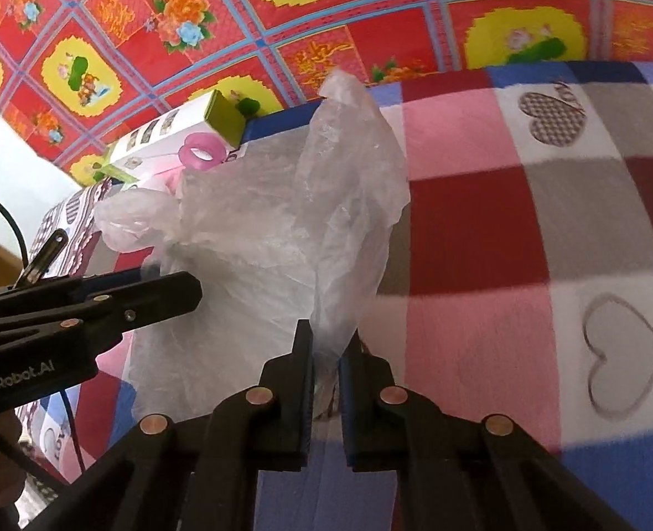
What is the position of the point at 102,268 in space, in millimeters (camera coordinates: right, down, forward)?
(-246, 8, 316)

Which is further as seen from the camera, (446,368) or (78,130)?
(78,130)

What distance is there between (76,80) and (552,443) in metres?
0.50

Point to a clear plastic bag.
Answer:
(284,224)

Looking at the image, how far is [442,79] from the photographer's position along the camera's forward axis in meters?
0.23

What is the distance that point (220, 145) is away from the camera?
287 millimetres

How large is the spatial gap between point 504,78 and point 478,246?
14.9cm

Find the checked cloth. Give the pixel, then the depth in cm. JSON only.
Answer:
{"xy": [576, 230], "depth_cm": 14.1}

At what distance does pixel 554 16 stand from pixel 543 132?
113 millimetres

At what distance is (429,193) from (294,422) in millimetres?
158

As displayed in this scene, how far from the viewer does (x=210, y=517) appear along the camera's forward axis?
44 millimetres

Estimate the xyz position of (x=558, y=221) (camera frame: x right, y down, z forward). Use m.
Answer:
(0.122, -0.021, 0.148)

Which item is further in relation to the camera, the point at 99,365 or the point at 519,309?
the point at 99,365

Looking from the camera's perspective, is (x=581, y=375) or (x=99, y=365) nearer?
(x=581, y=375)

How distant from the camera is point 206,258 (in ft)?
0.56

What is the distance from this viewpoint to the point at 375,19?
0.690 ft

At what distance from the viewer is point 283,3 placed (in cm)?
20.5

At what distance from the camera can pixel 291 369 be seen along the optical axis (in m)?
0.09

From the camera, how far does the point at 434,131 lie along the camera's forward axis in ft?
0.69
